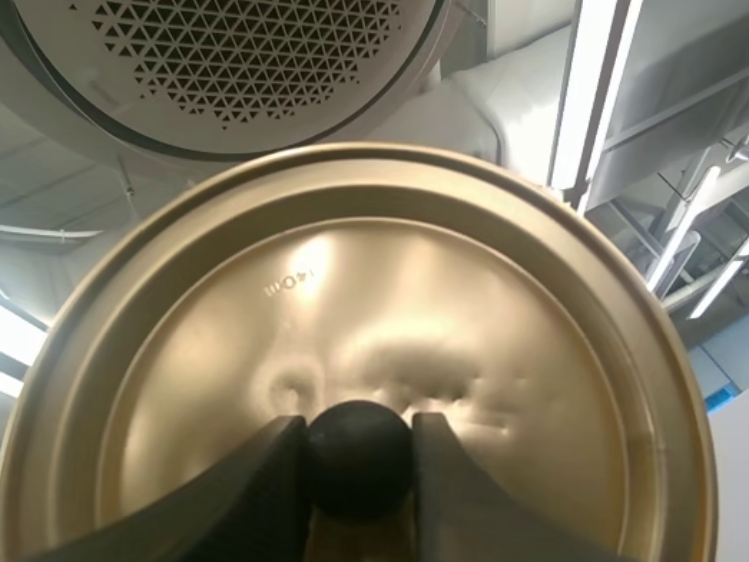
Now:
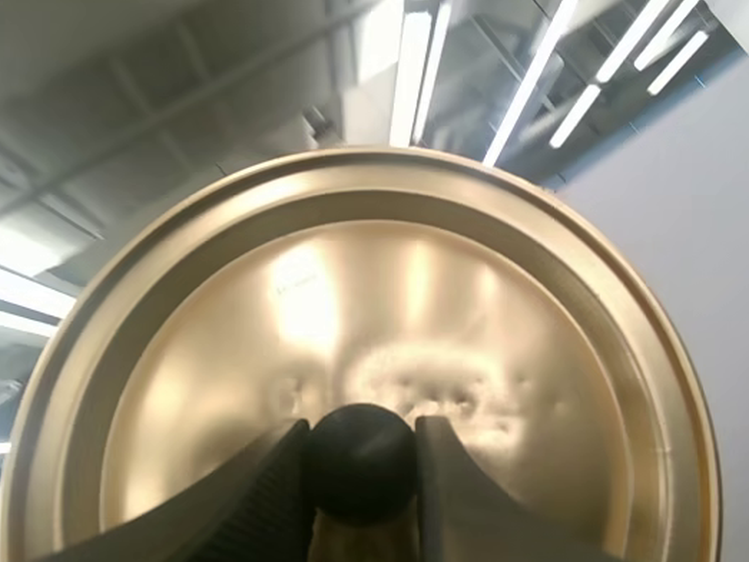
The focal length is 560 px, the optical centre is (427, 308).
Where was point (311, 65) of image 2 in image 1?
hidden
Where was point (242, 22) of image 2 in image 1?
hidden
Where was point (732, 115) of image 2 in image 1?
out of view
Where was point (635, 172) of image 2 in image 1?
out of view
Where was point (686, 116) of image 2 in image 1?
out of view
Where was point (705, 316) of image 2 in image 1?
out of view
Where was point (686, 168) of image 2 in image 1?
out of view
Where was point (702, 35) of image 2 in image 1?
out of view
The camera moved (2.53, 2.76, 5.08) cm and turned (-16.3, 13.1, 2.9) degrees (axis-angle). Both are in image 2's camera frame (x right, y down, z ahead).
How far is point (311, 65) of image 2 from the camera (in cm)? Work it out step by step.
Same point in image 1: hidden, so can't triangulate
Depth ~ 254.3 cm
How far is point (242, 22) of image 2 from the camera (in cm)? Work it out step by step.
Same point in image 1: hidden, so can't triangulate
Depth ~ 217.0 cm
